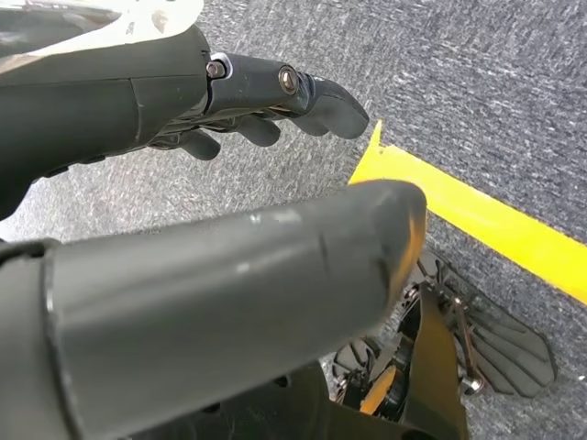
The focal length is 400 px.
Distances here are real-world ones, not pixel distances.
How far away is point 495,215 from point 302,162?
0.462m

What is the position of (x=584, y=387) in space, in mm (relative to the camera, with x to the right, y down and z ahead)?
(407, 236, 594)

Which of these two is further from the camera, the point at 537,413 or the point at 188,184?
the point at 188,184

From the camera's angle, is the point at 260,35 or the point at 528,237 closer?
the point at 528,237

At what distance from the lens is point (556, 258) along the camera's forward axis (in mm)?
621

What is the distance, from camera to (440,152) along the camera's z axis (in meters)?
0.756

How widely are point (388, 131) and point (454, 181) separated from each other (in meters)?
0.179

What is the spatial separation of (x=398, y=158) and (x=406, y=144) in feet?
0.104

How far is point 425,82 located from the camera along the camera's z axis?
787mm

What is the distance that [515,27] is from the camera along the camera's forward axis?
686 mm

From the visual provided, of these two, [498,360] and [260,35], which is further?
[260,35]

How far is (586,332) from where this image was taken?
59.4cm

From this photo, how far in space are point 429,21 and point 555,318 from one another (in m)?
0.573

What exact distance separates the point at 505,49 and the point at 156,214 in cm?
106.5

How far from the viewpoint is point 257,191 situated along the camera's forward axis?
106.8 centimetres

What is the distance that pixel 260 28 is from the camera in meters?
1.062

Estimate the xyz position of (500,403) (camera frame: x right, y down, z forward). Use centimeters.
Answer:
(32.6, 29.2, 65.6)

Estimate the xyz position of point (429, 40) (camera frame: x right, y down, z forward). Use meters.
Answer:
(0.262, -0.348, 0.787)

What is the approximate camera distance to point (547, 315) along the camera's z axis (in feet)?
2.047

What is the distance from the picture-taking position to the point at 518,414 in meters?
0.640

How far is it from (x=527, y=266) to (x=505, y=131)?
0.729ft
